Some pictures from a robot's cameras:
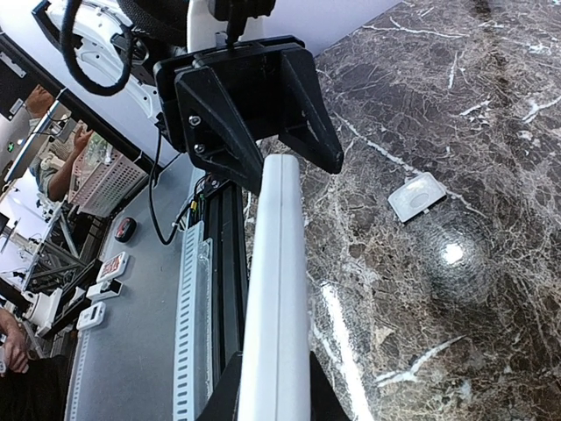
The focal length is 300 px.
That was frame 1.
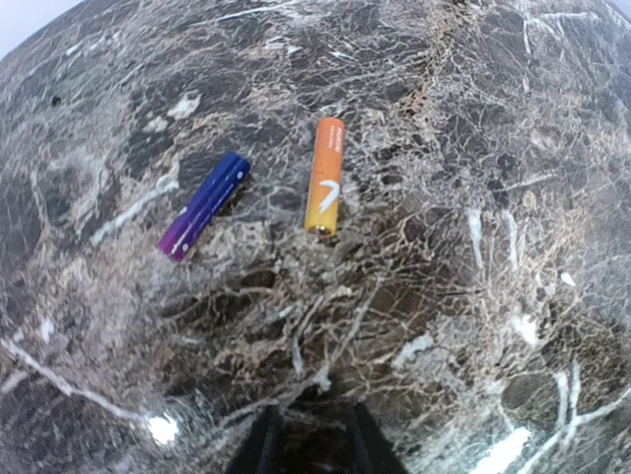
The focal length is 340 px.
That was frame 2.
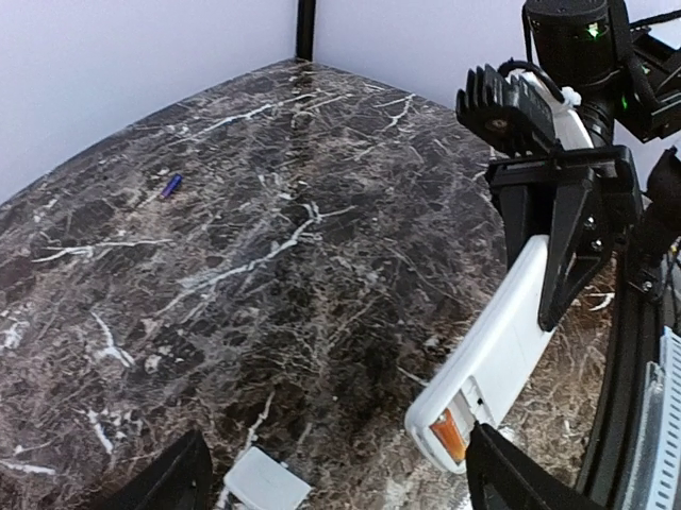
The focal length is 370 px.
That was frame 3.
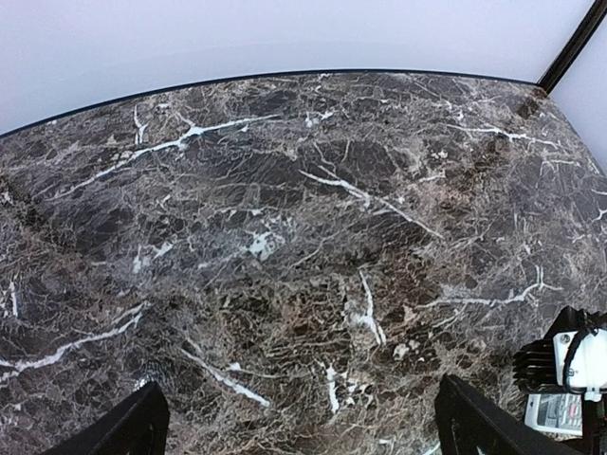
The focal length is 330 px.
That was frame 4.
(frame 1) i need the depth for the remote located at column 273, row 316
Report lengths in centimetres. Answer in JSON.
{"estimate_cm": 7.3}
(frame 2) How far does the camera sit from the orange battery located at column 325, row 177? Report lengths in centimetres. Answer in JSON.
{"estimate_cm": 11.3}
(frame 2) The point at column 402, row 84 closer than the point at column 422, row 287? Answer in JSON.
{"estimate": false}
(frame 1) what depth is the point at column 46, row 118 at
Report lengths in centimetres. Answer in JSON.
{"estimate_cm": 72.2}
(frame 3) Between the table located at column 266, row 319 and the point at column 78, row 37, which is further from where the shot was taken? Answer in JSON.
{"estimate": "point at column 78, row 37"}
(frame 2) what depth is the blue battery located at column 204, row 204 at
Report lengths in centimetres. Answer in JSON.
{"estimate_cm": 10.9}
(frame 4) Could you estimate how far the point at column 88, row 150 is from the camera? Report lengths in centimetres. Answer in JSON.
{"estimate_cm": 32.8}
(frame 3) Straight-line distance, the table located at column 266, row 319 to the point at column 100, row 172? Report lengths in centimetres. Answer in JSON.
{"estimate_cm": 32.4}
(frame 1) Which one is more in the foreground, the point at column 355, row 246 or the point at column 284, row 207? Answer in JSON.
{"estimate": "point at column 284, row 207"}
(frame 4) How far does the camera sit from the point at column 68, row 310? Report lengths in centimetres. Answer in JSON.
{"estimate_cm": 24.5}
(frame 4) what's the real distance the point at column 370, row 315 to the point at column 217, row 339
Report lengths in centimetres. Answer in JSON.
{"estimate_cm": 13.5}
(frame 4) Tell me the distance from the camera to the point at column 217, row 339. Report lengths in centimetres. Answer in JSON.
{"estimate_cm": 25.5}
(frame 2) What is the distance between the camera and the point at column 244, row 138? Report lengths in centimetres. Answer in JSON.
{"estimate_cm": 12.7}
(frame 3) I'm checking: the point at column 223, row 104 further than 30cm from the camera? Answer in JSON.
{"estimate": true}
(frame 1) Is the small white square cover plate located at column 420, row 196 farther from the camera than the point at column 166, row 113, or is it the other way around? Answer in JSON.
{"estimate": "small white square cover plate located at column 420, row 196"}
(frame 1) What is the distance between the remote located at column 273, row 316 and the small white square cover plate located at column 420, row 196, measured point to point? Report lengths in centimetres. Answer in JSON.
{"estimate_cm": 22.4}
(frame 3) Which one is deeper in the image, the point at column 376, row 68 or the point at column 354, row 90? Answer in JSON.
{"estimate": "point at column 376, row 68"}
